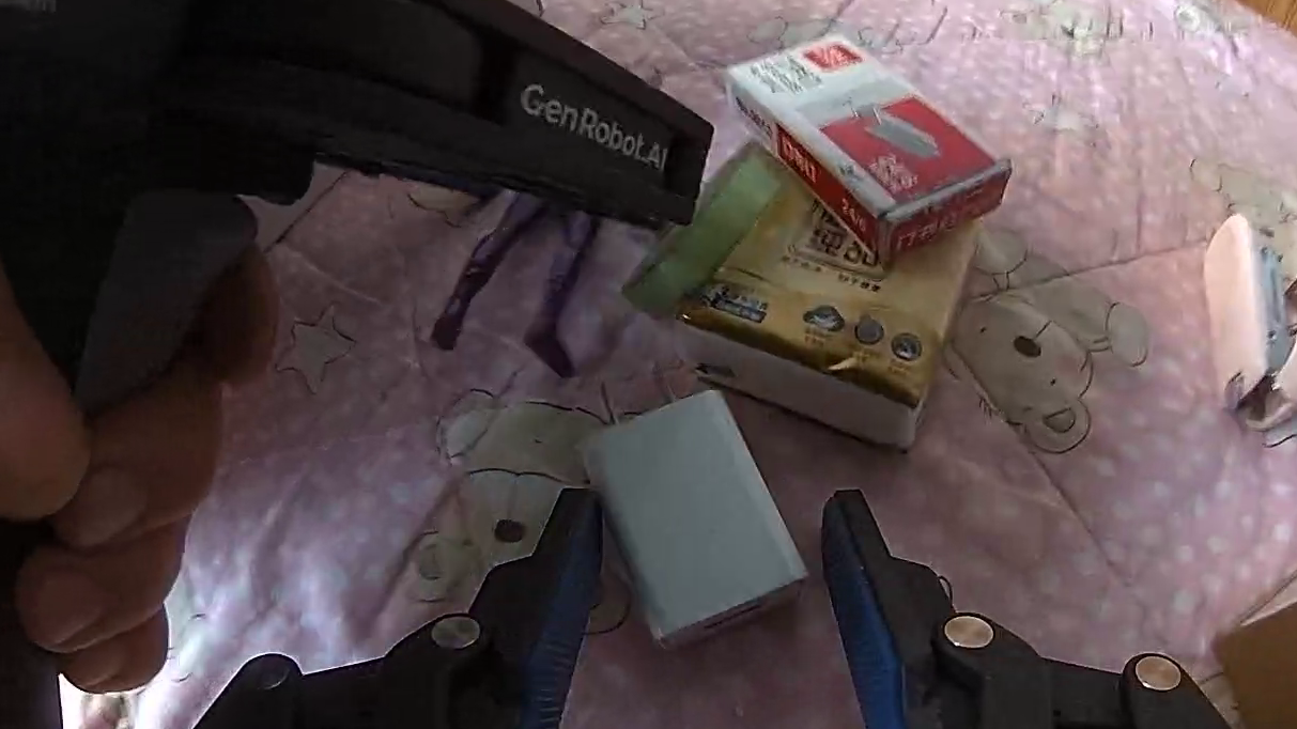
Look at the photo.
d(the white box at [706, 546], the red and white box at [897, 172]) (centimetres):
8.3
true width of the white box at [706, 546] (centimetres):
2.8
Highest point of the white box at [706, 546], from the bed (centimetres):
2.0
